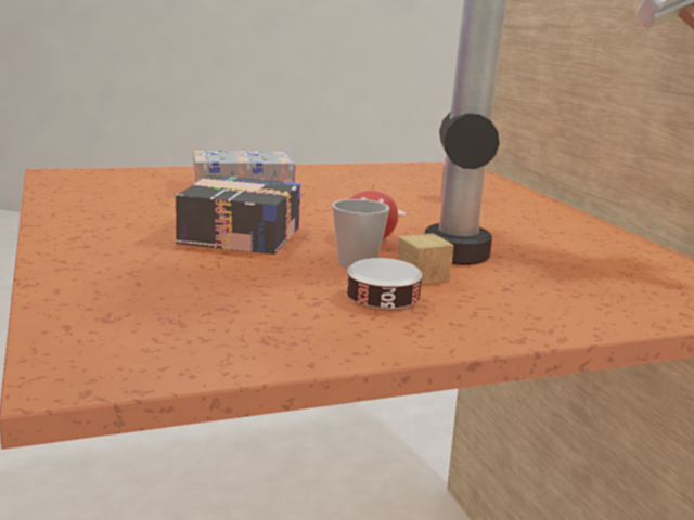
Q: Checking: how far is the surface at (370,220) from my camera right now? Tell me briefly.
A: About 956 mm from the camera.
Q: Depth order question: does the surface at (467,140) come after the can seen at (384,284) going away from the camera?
A: Yes.
Q: So which is further, the surface at (259,367) or the cup seen at (358,230)? Answer in a sentence.
A: I think the cup seen at (358,230).
Q: Please compute the straight-line distance between the box seen at (238,213) and the block seen at (427,256). Tell me briefly.
A: Straight line: 257 mm.
Q: What's the z-distance of the block seen at (427,256) from the camera? Answer in a sentence.
A: That's 934 mm.
Q: Tell me the distance from the camera to the box seen at (238,213). Answer in a sentence.
A: It's about 1016 mm away.
Q: How distant is the cup seen at (358,230) from the can seen at (384,284)? Tell me briefly.
A: Around 131 mm.
Q: Give me the range from the camera to the surface at (670,402). Answer in a sentence.
A: That's 1227 mm.
